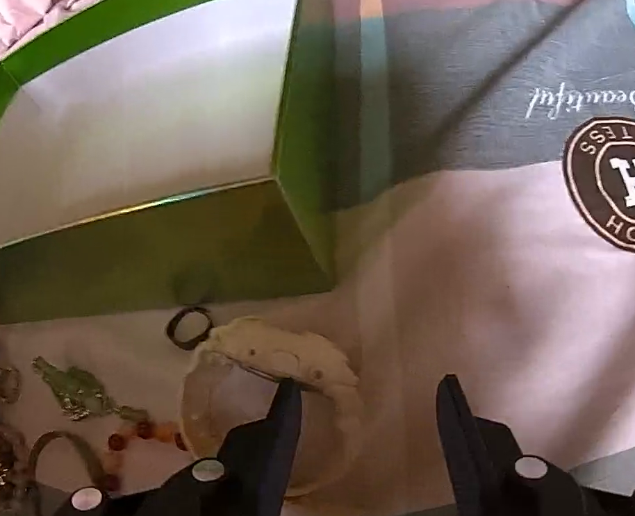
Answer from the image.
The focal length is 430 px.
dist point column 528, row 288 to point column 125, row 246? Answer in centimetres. 14.9 centimeters
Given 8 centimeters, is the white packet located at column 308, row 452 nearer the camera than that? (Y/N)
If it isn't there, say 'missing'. missing
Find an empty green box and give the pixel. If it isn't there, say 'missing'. column 135, row 244
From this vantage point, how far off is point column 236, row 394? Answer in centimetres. 14.5 centimeters
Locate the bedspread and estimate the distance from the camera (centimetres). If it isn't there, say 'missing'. column 621, row 314, 13.4 centimeters
